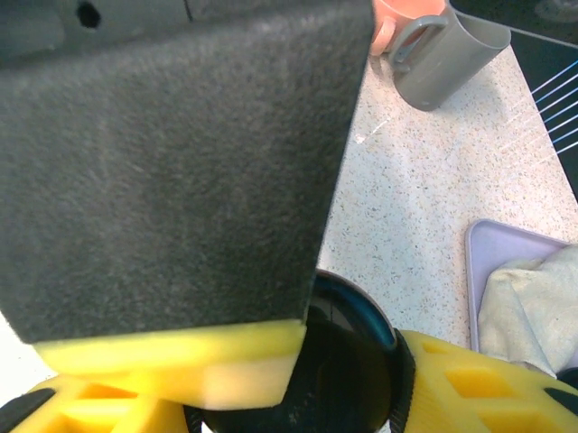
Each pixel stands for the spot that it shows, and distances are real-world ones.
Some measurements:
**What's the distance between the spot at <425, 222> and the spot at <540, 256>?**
6.7 inches

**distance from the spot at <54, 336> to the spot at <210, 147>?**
1.3 inches

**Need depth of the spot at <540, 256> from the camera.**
17.5 inches

